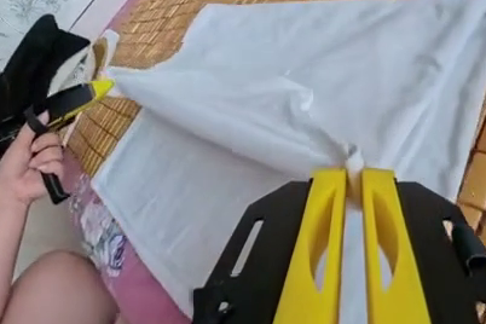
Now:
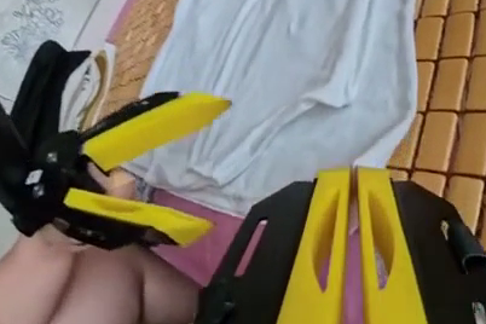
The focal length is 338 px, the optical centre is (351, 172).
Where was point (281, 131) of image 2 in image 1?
hidden
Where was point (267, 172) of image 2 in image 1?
hidden
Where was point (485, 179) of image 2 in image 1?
out of view
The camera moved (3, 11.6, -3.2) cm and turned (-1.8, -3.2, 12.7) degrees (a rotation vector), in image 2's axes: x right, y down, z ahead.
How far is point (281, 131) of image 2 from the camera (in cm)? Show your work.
Same point in image 1: hidden, so can't triangulate
Depth by eye ~ 29.2 cm
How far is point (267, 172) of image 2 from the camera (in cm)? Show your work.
Same point in image 1: hidden, so can't triangulate
Depth by eye ~ 28.4 cm
